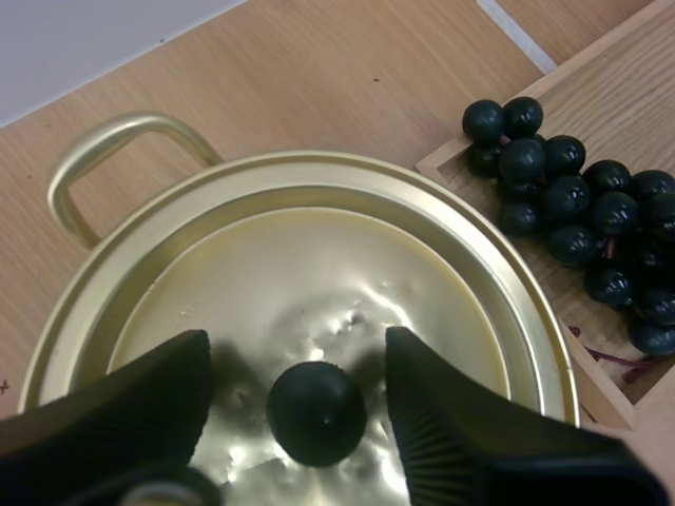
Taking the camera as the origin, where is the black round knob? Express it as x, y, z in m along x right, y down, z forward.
(-0.007, 0.041, 0.103)

